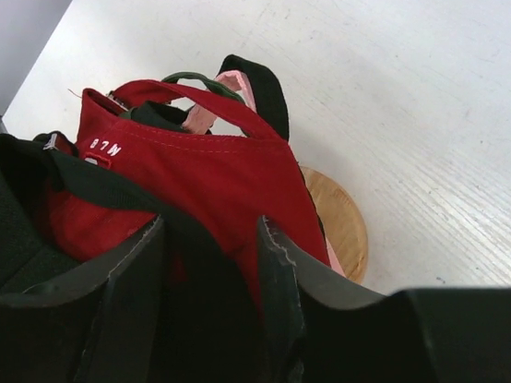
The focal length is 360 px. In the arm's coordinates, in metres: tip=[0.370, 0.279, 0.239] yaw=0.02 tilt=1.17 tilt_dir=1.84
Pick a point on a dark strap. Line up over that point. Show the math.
Dark strap: pixel (271, 106)
Going straight down, the gripper lands at: (212, 223)
Offset right in the picture ≈ 0.014 m
Offset up in the picture ≈ 0.061 m
Picture right, in the arm's axes = (cos(yaw), sin(yaw)) = (cos(0.02), sin(0.02)) = (1.000, 0.020)
Picture up, in the arm's axes = (-sin(yaw), cos(yaw)) = (-0.020, 1.000)
Move = offset right × picture right + offset up × picture up = 0.014 × (1.000, 0.020) + 0.061 × (-0.020, 1.000) = (0.013, 0.061) m
New position = tip + move = (0.370, 0.279) + (0.013, 0.061) = (0.383, 0.340) m
Distance to move = √(0.013² + 0.061²) = 0.062 m
Lined up to begin with (within 0.02 m)? 0.062 ≥ 0.02, so no
